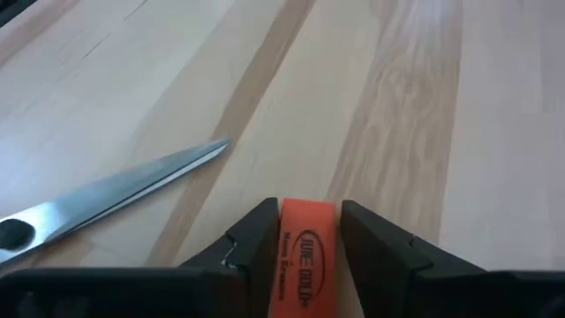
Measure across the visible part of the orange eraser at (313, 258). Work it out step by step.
True span: about 1.6 cm
Opposite edges: (277, 258), (335, 258)
Span in the image = 335 - 277 = 58 px
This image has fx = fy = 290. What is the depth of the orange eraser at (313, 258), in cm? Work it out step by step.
Distance = focal length * true span / span in the image = 290 * 1.6 / 58 = 8.0 cm
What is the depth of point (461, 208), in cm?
9.5
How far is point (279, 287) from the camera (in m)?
0.076
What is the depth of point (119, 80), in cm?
10.4
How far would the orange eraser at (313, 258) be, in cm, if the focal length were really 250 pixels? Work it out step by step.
Distance = focal length * true span / span in the image = 250 * 1.6 / 58 = 6.9 cm
